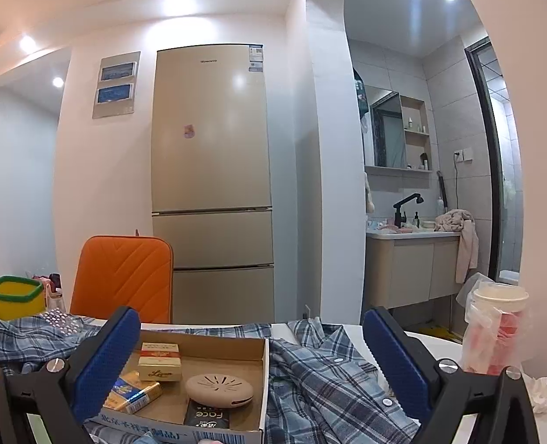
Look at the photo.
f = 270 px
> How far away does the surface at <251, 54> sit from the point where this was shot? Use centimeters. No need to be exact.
111 centimeters
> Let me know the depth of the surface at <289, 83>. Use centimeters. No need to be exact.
166 centimeters
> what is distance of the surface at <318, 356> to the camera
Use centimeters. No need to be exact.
34 centimeters
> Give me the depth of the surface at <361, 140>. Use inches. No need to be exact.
51 inches
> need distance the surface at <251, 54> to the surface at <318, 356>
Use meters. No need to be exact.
1.27 meters
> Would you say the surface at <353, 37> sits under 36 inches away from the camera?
Nope
